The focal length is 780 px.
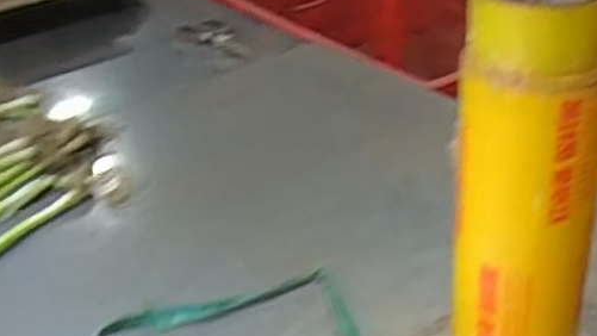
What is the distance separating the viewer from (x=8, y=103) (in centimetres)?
107.5

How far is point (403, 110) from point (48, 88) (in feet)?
1.890

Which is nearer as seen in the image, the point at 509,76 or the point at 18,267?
the point at 509,76

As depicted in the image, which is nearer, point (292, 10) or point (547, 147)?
point (547, 147)

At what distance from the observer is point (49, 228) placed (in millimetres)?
846

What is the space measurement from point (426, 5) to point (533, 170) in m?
1.447

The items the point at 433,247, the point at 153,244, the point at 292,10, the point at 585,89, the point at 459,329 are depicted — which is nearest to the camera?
the point at 585,89

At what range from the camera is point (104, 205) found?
0.895 metres

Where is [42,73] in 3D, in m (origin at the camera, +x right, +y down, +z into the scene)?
(-0.439, -0.164, 1.384)

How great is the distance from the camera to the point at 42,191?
930mm

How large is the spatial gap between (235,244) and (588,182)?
45.5cm

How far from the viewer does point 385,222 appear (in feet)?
2.607

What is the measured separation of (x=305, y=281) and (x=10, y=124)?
51.3 cm

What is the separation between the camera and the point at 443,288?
70.7 centimetres

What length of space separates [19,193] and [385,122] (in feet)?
1.443

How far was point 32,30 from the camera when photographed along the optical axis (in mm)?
1443

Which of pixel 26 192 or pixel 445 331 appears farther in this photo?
pixel 26 192

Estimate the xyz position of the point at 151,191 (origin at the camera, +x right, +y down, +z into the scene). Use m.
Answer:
(-0.172, 0.027, 0.942)

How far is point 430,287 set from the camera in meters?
0.712

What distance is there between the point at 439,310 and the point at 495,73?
11.38 inches

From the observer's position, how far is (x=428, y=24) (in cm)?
190.4

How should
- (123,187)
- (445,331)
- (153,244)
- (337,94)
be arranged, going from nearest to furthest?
(445,331), (153,244), (123,187), (337,94)

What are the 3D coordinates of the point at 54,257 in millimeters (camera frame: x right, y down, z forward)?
(-243, 90, 806)
